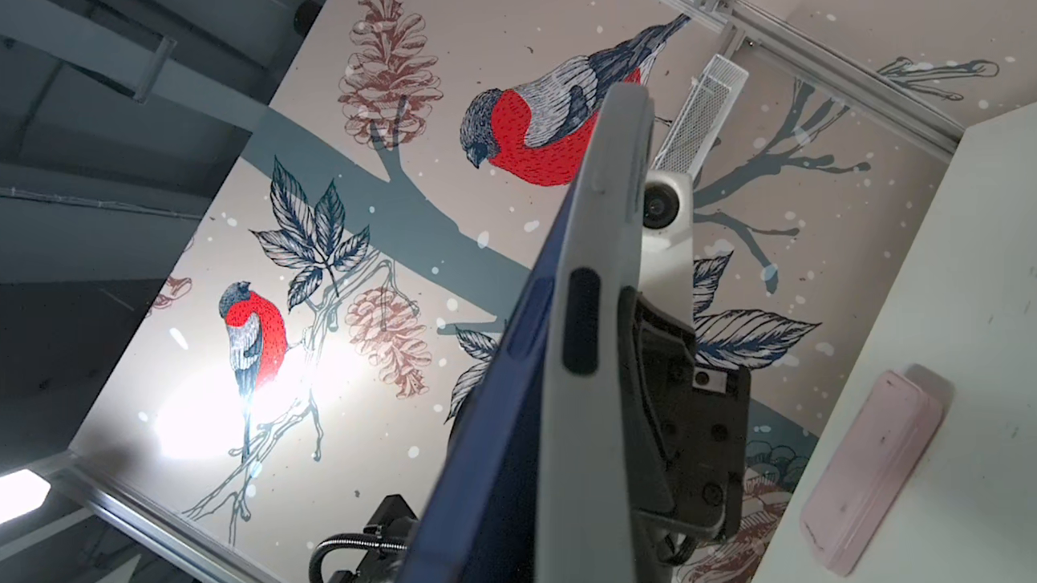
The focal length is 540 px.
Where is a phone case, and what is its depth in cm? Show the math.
Location: (898, 419)
Endpoints: (816, 559), (917, 387)
Span in the image = sqrt((917 - 816)^2 + (559 - 387)^2) = 199 px
Actual span: about 20.1 cm
Depth = focal length * actual span / span in the image = 540 * 20.1 / 199 = 54.5 cm
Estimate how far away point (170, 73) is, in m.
2.340
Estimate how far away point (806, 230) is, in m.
0.827
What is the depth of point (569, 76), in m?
0.843
